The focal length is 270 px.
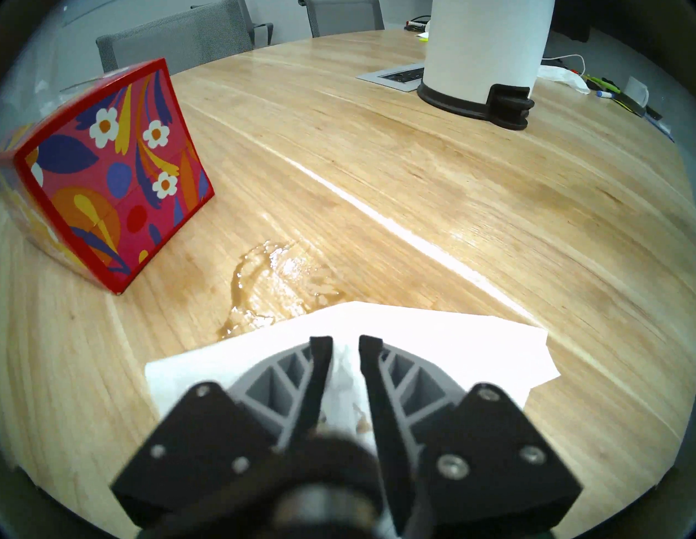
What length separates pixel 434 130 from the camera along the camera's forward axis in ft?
1.045

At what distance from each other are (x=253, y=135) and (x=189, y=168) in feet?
0.454

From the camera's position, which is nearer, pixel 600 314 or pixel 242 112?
pixel 600 314

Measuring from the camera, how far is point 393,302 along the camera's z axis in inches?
6.56

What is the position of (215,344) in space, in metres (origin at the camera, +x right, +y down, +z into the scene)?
(-0.076, 0.044, 0.149)

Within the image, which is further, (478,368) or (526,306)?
(526,306)

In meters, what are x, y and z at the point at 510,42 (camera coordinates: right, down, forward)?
(0.202, -0.281, 0.266)

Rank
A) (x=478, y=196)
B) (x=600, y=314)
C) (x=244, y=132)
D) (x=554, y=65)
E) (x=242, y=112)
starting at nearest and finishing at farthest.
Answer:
(x=600, y=314), (x=478, y=196), (x=244, y=132), (x=242, y=112), (x=554, y=65)

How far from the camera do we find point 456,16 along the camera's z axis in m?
0.275

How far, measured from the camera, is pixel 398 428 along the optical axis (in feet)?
0.213

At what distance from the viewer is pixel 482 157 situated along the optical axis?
10.98 inches

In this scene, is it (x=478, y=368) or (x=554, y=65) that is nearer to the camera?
(x=478, y=368)

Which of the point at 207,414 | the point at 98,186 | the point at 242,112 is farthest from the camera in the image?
the point at 242,112

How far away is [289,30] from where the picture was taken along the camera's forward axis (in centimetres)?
170.0

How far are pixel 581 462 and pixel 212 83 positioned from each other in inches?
28.40

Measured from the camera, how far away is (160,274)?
7.11 inches

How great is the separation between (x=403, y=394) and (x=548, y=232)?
207mm

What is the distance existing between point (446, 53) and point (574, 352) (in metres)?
0.386

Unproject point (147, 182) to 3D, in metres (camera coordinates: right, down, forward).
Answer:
(-0.139, -0.061, 0.167)

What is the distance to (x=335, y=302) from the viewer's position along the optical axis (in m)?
0.167

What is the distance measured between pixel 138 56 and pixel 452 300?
38.18 inches

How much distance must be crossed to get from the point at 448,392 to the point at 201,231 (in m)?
0.208

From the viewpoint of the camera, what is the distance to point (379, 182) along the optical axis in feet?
0.805
